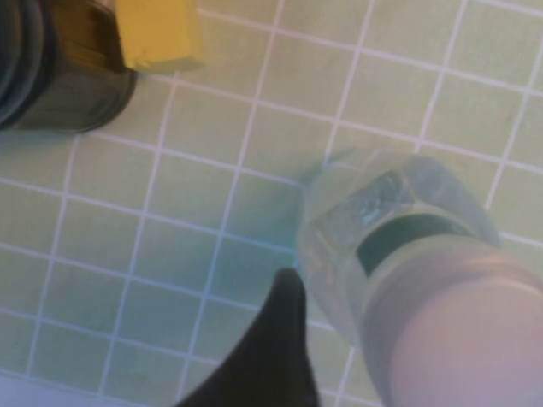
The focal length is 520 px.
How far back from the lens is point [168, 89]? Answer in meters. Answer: 0.307m
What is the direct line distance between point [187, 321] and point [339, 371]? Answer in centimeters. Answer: 10.0cm
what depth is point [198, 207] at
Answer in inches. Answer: 12.4in
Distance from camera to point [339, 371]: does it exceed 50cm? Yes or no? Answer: No
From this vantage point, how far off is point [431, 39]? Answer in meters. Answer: 0.297m
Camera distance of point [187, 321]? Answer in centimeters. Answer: 32.5cm
